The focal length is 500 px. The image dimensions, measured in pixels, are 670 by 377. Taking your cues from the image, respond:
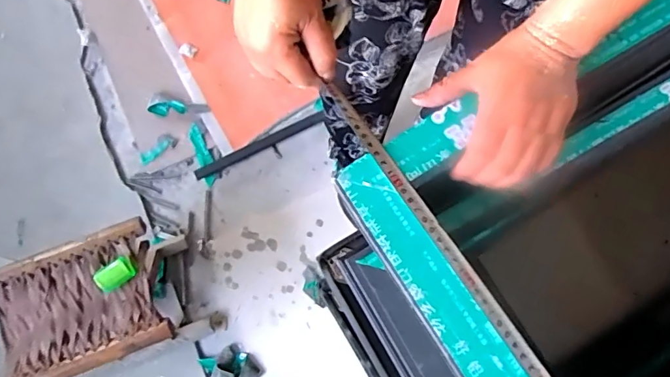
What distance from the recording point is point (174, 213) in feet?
4.18

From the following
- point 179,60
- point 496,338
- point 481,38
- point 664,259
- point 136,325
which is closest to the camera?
point 496,338

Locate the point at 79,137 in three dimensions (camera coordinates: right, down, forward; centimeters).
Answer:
(-68.2, -13.5, 135.4)

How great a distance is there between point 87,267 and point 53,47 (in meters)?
0.78

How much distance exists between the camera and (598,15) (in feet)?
1.22

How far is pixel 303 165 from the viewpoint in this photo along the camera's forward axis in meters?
1.28

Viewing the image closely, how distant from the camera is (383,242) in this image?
40.9 cm

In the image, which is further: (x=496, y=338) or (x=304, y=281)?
(x=304, y=281)

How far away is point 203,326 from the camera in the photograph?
1.17m

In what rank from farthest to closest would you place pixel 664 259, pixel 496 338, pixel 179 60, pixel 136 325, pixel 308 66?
pixel 179 60, pixel 664 259, pixel 136 325, pixel 308 66, pixel 496 338

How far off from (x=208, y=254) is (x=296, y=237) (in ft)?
0.73

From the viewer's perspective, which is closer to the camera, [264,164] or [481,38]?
[481,38]

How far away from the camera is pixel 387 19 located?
0.61m

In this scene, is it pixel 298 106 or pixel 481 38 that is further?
pixel 298 106

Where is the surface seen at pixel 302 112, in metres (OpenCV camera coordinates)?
(-0.085, -0.200, 1.316)

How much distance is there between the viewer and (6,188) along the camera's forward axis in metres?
1.32

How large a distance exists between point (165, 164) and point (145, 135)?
0.10 meters

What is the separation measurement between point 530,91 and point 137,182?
1135 millimetres

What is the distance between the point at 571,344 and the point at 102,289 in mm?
1031

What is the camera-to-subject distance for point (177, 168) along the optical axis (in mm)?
1304

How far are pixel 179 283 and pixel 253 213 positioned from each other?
244mm

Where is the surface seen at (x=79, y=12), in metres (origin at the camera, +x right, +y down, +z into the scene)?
(-0.739, -0.511, 1.470)

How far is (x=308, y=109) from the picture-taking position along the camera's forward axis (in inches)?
51.94
